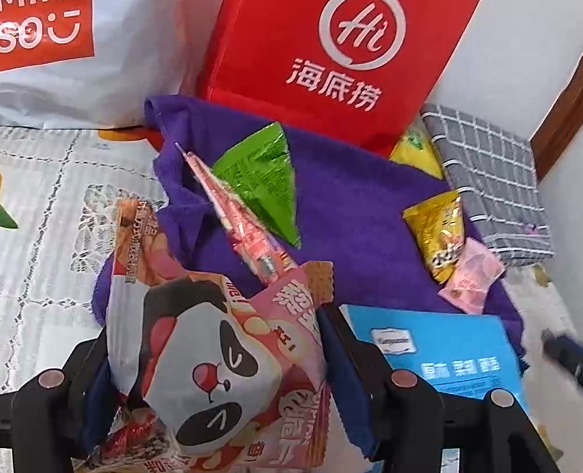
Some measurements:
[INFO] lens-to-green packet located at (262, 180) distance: 9.7 inches
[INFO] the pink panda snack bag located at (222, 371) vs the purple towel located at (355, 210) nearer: the pink panda snack bag
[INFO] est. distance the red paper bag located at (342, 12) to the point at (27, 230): 11.7 inches
